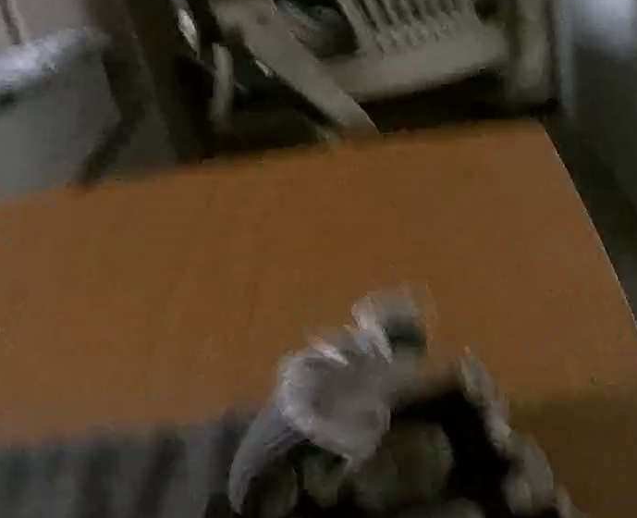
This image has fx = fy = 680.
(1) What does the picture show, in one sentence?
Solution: A motion-blurred view of a brown tabletop with a grey and black object at the near edge and a pale slatted chair behind.
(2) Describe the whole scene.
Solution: A blurry, dim view looks over an orange-brown tabletop, with a pale plastic-looking chair with a slatted section behind it. At the bottom, a blurred greyish-white and black object sits near a grey striped area. A light-coloured bin-like shape is at the upper left.
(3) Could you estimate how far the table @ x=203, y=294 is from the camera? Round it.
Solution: Around 32 centimetres
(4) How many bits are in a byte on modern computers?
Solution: 8 bits
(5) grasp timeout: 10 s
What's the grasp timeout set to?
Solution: 10 s
